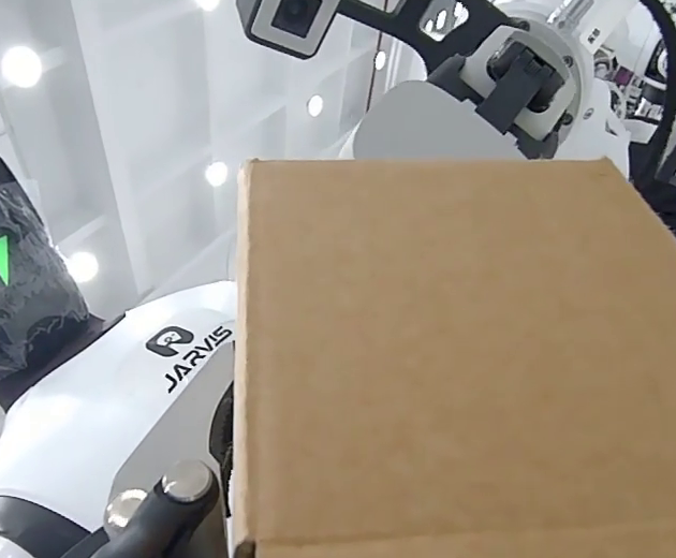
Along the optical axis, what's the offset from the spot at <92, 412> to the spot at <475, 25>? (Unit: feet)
-0.3 feet

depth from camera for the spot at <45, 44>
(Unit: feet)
11.6 feet

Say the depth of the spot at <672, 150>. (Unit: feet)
2.9 feet

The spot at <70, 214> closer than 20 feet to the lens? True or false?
true

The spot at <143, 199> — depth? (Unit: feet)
13.9 feet

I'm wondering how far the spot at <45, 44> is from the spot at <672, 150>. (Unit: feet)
12.8 feet

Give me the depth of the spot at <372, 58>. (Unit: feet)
21.3 feet

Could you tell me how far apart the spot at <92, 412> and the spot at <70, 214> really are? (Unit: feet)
13.4 feet

